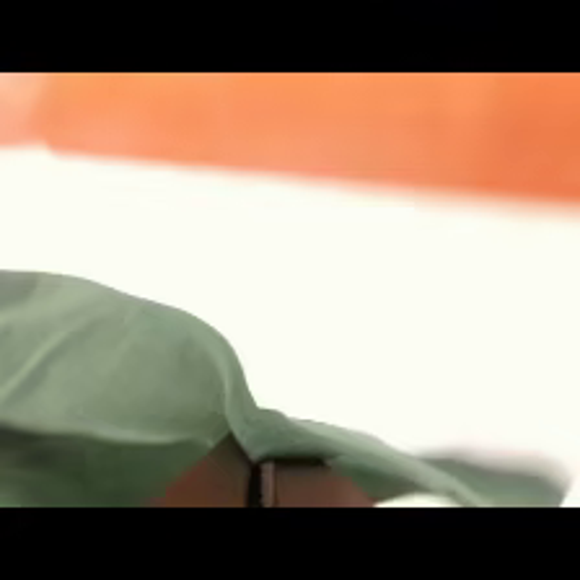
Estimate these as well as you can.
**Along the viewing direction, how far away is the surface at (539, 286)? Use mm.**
About 523 mm

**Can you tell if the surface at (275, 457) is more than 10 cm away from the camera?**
Yep

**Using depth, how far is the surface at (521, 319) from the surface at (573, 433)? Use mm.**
About 103 mm

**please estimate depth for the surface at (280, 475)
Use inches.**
About 5.9 in

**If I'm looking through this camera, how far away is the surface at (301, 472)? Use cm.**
About 15.0 cm

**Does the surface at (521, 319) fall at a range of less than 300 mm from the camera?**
Nope

